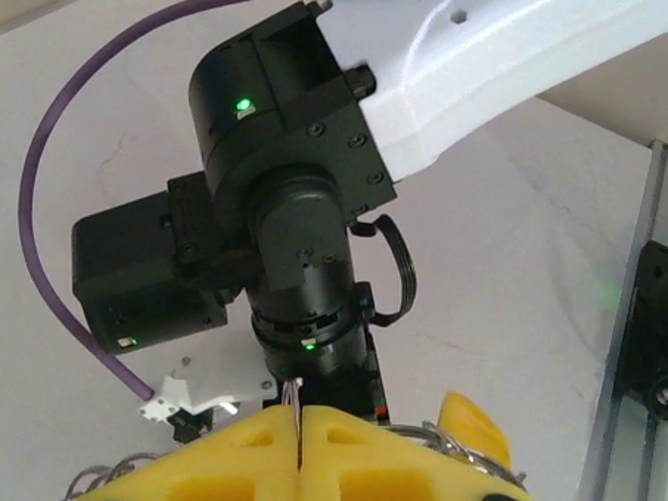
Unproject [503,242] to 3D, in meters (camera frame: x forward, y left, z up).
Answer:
(0.579, -0.165, 0.009)

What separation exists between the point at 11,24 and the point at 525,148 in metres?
0.630

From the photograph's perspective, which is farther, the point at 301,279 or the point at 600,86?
the point at 600,86

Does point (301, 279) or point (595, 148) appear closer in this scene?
point (301, 279)

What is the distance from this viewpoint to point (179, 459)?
0.248ft

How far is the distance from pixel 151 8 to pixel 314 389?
60.3 cm

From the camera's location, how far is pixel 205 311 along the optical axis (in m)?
0.255

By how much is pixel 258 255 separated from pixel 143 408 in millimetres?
154

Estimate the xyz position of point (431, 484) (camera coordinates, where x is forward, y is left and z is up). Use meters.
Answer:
(0.071, -0.011, -0.028)

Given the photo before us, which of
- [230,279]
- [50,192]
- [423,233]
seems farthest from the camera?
[423,233]

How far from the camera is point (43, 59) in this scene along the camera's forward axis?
60.4 cm

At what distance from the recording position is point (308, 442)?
0.079 meters

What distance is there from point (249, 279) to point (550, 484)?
1.004 feet

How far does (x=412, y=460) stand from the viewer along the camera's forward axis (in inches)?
2.96

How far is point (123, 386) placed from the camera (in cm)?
40.1

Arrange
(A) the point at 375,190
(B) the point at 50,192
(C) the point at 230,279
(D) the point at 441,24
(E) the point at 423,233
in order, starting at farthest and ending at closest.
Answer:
1. (E) the point at 423,233
2. (B) the point at 50,192
3. (C) the point at 230,279
4. (A) the point at 375,190
5. (D) the point at 441,24

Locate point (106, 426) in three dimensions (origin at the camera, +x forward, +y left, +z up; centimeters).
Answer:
(38.2, 15.2, -11.8)

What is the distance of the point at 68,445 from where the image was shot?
14.48 inches

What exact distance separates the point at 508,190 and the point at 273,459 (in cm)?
59.7

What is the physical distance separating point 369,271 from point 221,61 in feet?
1.039

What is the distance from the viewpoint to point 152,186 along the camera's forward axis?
20.62 inches

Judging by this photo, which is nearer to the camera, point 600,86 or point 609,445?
point 609,445

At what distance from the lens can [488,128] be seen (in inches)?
27.53
